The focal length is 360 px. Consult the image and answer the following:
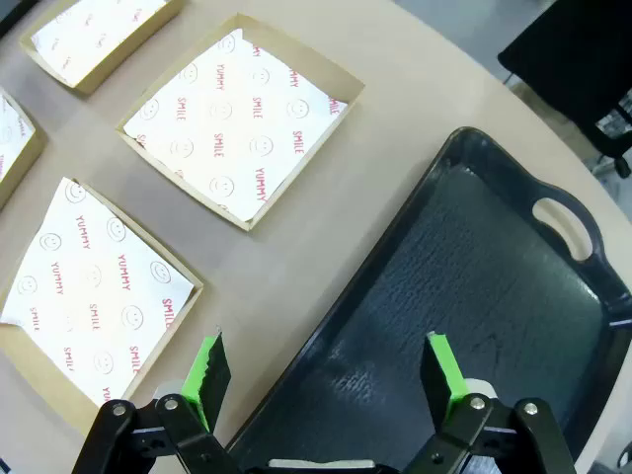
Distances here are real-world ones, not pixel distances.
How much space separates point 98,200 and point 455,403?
245mm

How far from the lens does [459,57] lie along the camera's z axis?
31.1cm

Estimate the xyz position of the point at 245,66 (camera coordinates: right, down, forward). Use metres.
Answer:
(-0.060, -0.150, 0.269)

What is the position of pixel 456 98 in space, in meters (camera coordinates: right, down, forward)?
(0.131, -0.139, 0.300)

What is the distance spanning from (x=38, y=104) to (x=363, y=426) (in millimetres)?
401

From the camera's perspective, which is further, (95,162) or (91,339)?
(95,162)

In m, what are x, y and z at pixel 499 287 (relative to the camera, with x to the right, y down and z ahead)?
(0.150, 0.034, 0.267)

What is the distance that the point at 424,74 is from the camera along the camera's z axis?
299 millimetres

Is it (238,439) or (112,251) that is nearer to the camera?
(238,439)

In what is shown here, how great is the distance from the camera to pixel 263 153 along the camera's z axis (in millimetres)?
260

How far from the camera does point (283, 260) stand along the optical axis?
254 mm

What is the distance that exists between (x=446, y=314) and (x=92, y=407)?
11.11 inches

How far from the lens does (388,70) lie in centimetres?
29.4

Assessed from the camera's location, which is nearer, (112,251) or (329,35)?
(112,251)

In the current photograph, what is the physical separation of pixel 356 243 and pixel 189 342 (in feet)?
0.46

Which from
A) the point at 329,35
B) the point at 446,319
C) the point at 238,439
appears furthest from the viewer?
the point at 329,35

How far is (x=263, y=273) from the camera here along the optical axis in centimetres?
25.1

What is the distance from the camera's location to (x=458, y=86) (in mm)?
303

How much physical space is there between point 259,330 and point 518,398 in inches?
8.92

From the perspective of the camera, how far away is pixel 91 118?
0.25 metres

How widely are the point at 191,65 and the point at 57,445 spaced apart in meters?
0.33

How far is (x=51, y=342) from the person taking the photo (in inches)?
8.64

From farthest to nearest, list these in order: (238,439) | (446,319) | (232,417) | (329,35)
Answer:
(329,35), (446,319), (232,417), (238,439)
